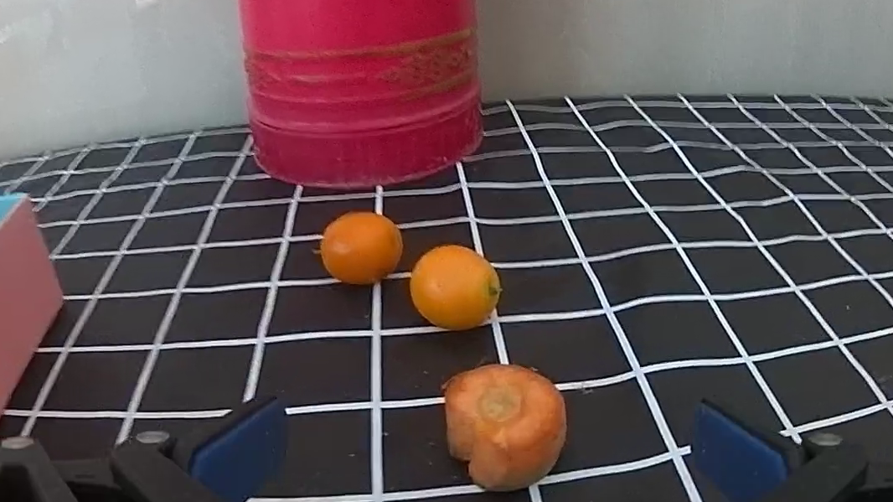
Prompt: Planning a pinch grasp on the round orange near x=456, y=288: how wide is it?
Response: 3.3 centimetres

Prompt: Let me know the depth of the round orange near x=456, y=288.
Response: 22.1 centimetres

